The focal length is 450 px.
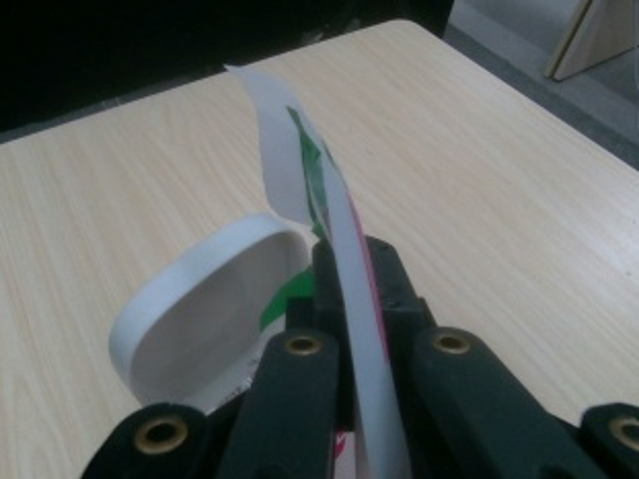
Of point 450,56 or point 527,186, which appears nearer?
point 527,186

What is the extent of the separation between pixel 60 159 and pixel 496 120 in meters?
0.419

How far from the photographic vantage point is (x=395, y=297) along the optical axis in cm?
8.4

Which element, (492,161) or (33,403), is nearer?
(33,403)

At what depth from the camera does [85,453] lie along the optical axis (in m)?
0.255

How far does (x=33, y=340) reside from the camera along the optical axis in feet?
0.962

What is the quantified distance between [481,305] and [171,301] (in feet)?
0.866

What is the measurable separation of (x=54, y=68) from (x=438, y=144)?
2.566 ft

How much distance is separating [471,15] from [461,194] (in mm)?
1766

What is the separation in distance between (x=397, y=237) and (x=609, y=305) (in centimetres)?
16.3

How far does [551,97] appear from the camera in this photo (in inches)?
60.27

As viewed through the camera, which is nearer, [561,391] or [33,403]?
[33,403]

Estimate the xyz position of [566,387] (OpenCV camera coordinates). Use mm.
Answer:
(162, 97, 296)

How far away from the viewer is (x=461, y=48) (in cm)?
169.1

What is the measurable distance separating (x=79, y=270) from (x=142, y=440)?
31.3 centimetres

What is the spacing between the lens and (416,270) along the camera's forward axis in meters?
0.343

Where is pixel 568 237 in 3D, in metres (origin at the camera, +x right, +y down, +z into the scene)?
(0.204, -0.002, 0.371)

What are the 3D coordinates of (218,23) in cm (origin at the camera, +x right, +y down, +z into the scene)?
(-21.8, -46.7, 95.7)

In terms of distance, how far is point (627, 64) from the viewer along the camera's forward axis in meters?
1.677

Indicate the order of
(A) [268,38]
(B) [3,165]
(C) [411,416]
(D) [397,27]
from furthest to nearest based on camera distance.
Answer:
(A) [268,38] → (D) [397,27] → (B) [3,165] → (C) [411,416]

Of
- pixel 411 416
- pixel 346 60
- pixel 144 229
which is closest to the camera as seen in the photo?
pixel 411 416

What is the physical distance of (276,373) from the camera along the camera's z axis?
0.208ft

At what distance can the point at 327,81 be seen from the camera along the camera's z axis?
0.480m
